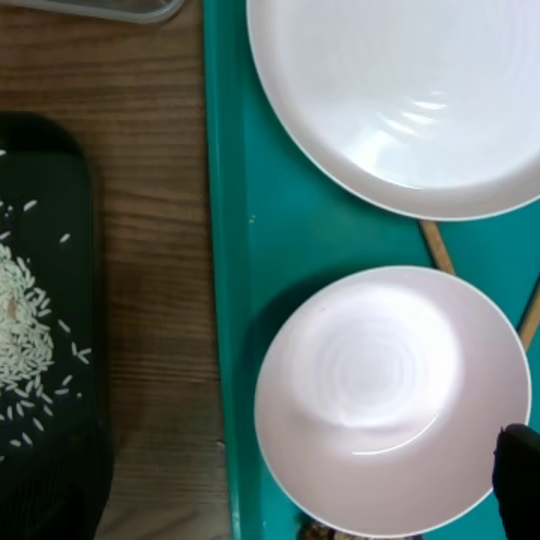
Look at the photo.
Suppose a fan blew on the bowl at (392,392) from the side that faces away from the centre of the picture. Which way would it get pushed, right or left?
Left.
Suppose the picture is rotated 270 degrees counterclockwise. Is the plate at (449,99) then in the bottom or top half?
Bottom.
